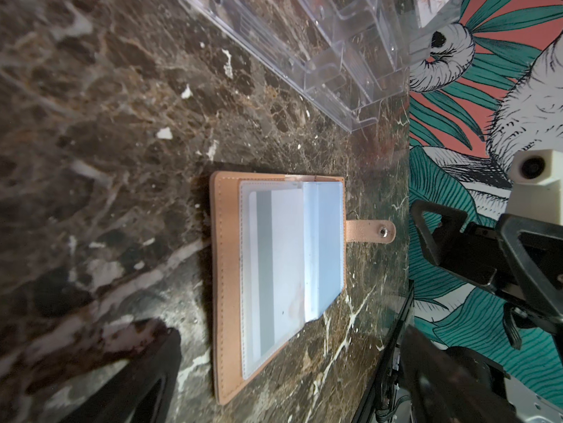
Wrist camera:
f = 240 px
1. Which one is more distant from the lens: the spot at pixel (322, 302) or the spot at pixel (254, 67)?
spot at pixel (322, 302)
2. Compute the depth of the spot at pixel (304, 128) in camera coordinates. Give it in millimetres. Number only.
179
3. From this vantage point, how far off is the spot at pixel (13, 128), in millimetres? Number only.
63
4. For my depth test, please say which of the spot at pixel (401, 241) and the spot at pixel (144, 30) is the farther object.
spot at pixel (401, 241)
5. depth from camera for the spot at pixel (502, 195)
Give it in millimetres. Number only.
555
